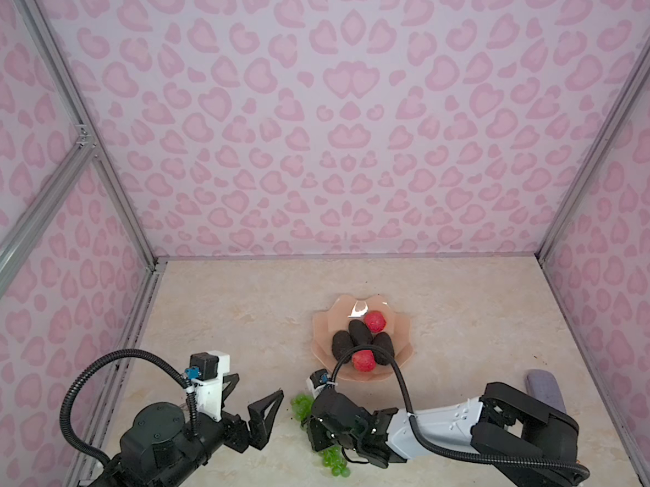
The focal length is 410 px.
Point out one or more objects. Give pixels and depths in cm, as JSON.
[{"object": "diagonal aluminium frame bar", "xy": [81, 145], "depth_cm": 92.1}]
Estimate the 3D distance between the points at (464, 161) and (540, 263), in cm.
43.3
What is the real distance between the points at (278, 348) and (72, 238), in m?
0.535
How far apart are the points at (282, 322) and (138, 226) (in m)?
0.503
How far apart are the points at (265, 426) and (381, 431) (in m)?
0.188
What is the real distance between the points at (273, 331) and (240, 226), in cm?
33.0
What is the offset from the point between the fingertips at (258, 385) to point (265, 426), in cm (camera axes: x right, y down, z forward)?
2.0, 4.8, -6.0
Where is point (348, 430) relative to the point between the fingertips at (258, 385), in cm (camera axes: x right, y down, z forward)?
14.7, 8.1, 2.6
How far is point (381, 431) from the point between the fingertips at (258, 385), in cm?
21.1
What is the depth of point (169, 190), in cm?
109.0
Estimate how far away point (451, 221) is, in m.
1.184
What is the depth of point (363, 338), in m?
0.995
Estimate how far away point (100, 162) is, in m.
0.992
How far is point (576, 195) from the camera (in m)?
1.075
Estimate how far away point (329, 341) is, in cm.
101.2
